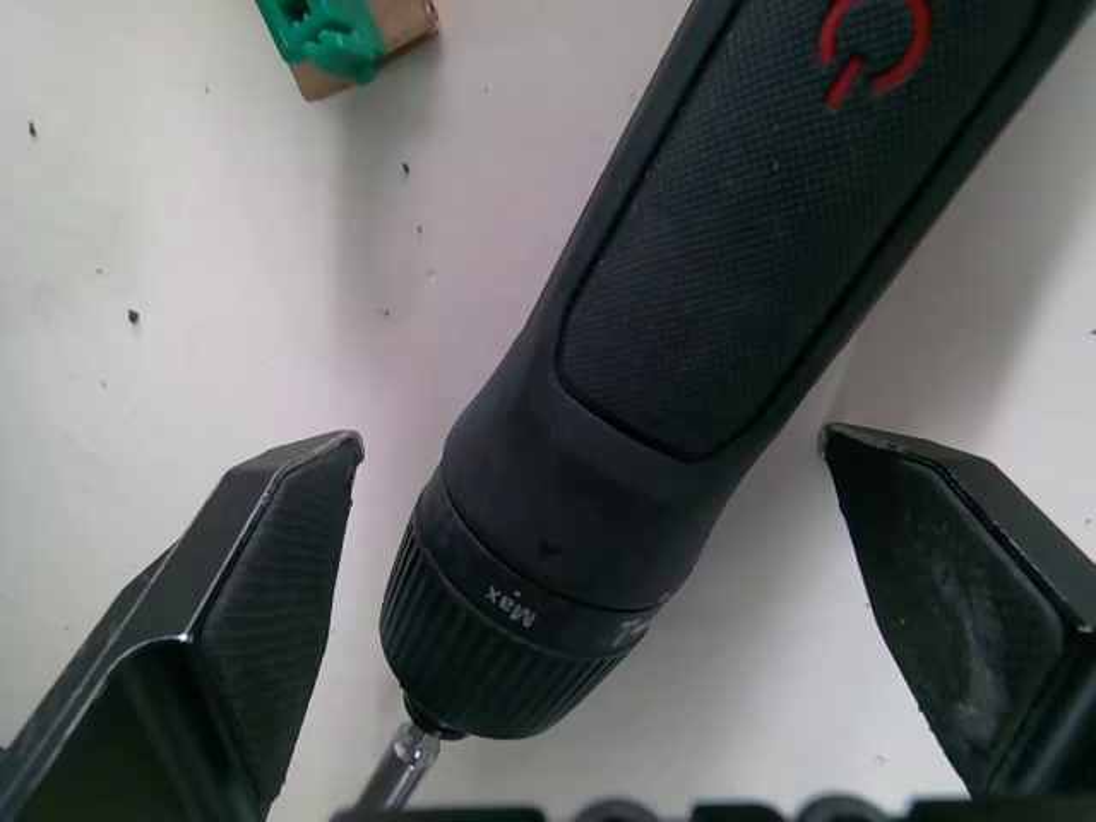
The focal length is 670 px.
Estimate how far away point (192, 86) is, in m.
0.115
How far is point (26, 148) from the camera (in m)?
0.133
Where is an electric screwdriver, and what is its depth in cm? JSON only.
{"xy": [805, 132], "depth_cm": 6.2}
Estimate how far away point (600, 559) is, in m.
0.083
